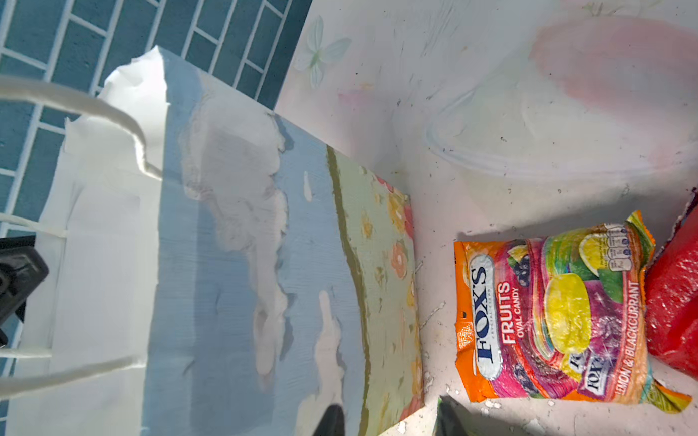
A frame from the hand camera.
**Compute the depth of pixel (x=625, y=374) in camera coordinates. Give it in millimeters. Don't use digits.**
One hundred ninety-seven millimetres

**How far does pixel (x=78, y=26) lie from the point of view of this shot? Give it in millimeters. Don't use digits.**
Four hundred thirty-eight millimetres

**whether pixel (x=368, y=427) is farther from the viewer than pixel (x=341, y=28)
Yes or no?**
No

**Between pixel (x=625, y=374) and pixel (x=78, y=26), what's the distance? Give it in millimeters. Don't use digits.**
Six hundred twenty-nine millimetres

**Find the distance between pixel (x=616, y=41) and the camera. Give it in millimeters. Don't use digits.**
Two hundred seventy-five millimetres

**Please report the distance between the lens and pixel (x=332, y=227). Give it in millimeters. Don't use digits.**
Two hundred thirty-four millimetres

